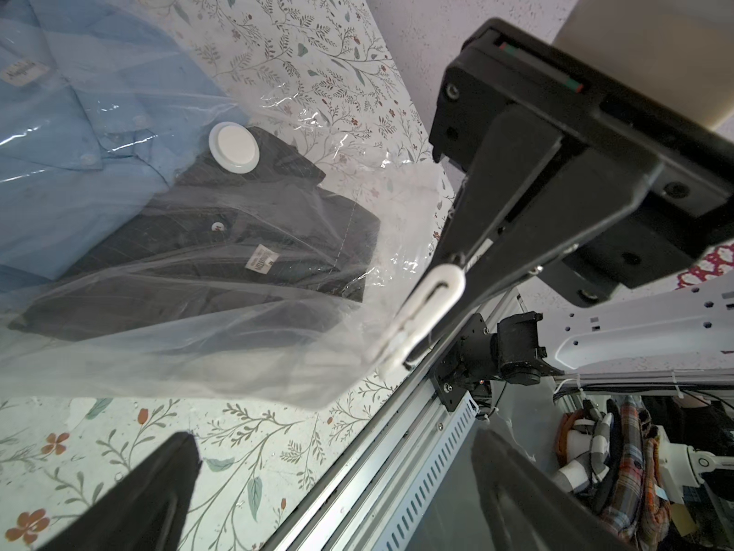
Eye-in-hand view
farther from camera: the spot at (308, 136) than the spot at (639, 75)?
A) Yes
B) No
A

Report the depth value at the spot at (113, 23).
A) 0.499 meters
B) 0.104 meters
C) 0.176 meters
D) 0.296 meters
D

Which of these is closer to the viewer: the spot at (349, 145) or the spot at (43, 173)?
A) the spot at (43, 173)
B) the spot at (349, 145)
A

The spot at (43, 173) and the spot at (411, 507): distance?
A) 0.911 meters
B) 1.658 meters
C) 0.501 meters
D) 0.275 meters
C

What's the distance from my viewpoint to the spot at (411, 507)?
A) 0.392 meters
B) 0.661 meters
A

